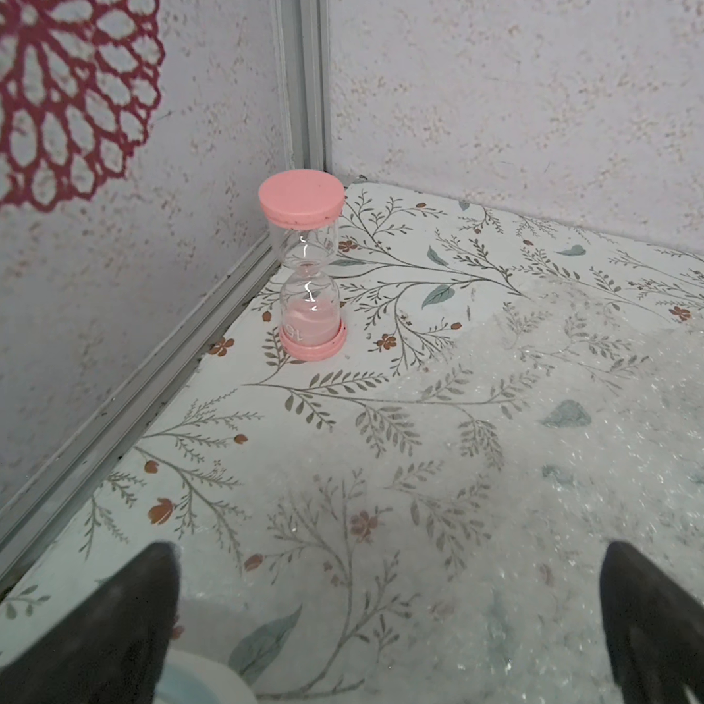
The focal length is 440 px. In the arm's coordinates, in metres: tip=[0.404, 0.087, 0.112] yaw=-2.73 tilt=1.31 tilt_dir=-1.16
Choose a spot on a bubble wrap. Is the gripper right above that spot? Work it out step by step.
Bubble wrap: at (684, 503)
Spot straight below the gripper: (387, 680)
Gap right in the picture ≈ 0.145 m
Gap up in the picture ≈ 0.065 m
Picture right, in the arm's axes = (cos(yaw), sin(yaw)) = (cos(-2.73), sin(-2.73)) = (-0.916, -0.400)
Picture up, in the arm's axes = (-sin(yaw), cos(yaw)) = (0.400, -0.916)
Move = gap right * picture right + gap up * picture up = 0.145 * (-0.916, -0.400) + 0.065 * (0.400, -0.916) = (-0.107, -0.118) m
New position = tip + move = (0.404, 0.087) + (-0.107, -0.118) = (0.297, -0.031) m
Length of the move = sqrt((-0.107)^2 + (-0.118)^2) = 0.159 m
Lined up (within 0.02 m)? 0.159 >= 0.02, so no
